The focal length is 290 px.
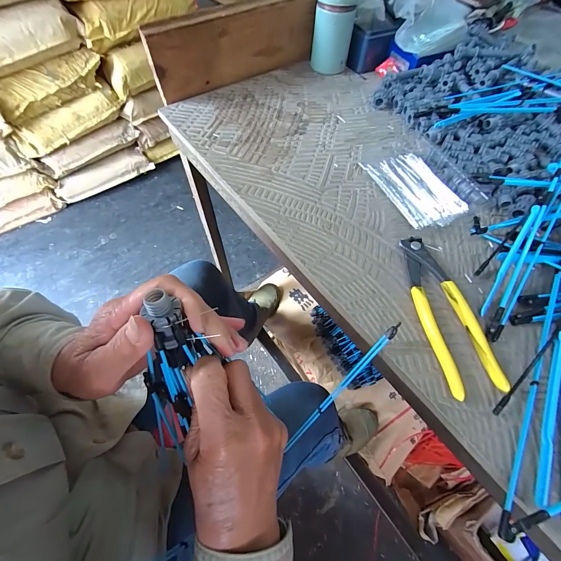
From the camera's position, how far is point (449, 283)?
0.295m

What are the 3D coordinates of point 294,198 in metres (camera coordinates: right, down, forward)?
(0.017, -0.102, 0.370)

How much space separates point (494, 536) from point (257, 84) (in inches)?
40.34

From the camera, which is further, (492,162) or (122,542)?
(492,162)

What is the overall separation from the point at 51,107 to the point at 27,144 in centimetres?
16.6

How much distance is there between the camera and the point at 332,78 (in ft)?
1.718

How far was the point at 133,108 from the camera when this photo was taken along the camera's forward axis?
120.2 centimetres

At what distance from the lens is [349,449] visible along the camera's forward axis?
2.403ft

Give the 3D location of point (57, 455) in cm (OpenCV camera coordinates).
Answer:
(-15.8, 12.4, 20.9)

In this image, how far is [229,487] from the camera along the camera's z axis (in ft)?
0.585

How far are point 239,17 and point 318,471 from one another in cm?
104.0

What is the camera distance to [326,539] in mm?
756

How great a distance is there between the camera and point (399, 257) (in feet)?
1.082

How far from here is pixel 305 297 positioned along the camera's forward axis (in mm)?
917

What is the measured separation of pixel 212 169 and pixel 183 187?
113.1cm

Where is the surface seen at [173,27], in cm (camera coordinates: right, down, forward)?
(-14.5, -34.2, 39.8)

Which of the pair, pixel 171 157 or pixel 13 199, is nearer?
pixel 13 199

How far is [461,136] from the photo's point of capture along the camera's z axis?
0.417 metres

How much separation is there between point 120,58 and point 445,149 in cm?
123.7

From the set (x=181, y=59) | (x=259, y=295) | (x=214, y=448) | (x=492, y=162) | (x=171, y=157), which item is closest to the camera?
(x=214, y=448)

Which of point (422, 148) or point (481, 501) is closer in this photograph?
point (422, 148)

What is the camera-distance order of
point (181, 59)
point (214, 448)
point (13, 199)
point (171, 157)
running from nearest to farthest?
point (214, 448)
point (181, 59)
point (13, 199)
point (171, 157)

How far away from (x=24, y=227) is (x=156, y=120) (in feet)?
2.370
